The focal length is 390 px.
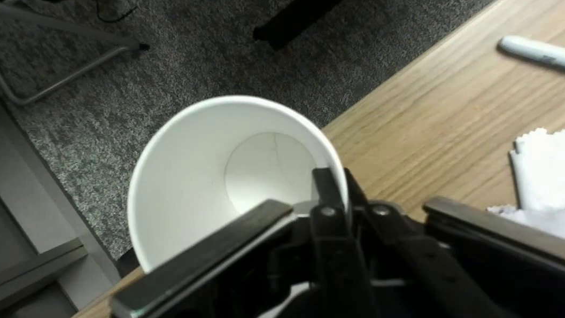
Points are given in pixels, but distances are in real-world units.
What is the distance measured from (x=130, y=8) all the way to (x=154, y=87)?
22.9 centimetres

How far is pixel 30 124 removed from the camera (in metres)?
1.173

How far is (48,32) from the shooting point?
1.129m

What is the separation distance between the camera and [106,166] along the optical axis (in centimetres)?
113.6

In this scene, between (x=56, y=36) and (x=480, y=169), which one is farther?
(x=56, y=36)

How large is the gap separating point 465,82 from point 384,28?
2.506 feet

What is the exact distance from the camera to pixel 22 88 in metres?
1.168

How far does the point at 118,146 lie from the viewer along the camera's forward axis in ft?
3.677

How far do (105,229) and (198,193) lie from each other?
3.595 ft

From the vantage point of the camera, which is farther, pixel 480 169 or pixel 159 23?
pixel 159 23

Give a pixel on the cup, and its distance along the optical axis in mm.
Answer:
[181, 187], 197 mm

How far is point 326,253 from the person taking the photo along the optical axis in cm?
10.2

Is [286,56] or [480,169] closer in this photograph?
[480,169]

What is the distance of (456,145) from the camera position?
0.274m

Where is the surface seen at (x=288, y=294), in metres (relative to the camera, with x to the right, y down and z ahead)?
(0.002, 0.043, 0.124)

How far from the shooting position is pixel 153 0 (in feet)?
3.474

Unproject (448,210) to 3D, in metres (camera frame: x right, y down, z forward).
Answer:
(0.053, 0.017, 0.127)

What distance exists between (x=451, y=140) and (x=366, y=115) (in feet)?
0.195
